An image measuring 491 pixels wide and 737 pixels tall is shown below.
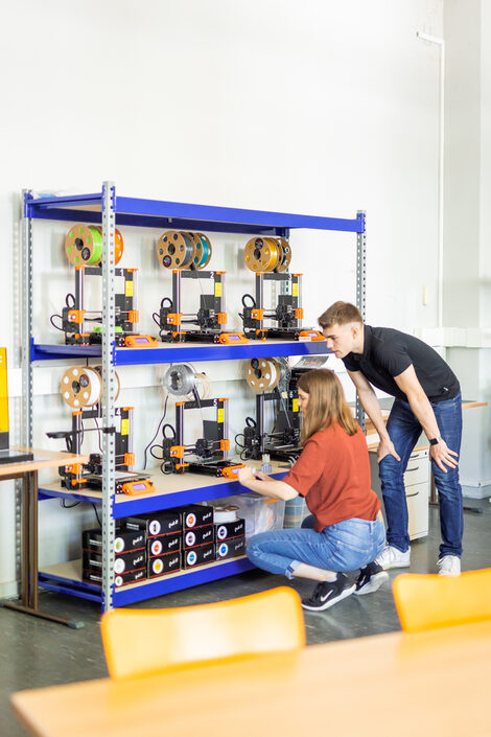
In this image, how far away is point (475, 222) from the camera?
23.2 feet

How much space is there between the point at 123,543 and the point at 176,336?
107 centimetres

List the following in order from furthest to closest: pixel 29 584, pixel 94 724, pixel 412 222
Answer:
1. pixel 412 222
2. pixel 29 584
3. pixel 94 724

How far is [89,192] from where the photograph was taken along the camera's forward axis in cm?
461

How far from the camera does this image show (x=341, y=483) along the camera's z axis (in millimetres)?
4160

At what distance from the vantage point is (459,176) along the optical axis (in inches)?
282

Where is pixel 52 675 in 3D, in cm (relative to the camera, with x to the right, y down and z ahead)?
(-73, 117, 352)

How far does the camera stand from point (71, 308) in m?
4.40

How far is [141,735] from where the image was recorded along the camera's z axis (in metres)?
1.43

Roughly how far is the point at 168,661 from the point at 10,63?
3262mm

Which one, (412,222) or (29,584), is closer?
(29,584)

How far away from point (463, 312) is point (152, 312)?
122 inches

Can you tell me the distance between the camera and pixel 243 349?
15.4ft

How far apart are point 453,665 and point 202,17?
4318mm

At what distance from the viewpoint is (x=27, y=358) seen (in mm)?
4387

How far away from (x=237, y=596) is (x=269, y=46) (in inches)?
129

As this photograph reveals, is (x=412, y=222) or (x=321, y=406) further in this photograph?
(x=412, y=222)

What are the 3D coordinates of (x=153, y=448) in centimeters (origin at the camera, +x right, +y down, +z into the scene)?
(-50, 44, 504)

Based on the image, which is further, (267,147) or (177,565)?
(267,147)

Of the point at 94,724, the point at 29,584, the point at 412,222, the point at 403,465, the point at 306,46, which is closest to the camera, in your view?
the point at 94,724

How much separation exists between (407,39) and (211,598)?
4459mm

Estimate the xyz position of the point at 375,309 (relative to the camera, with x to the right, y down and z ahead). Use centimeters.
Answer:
(94, -42, 668)

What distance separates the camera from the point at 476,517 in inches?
251
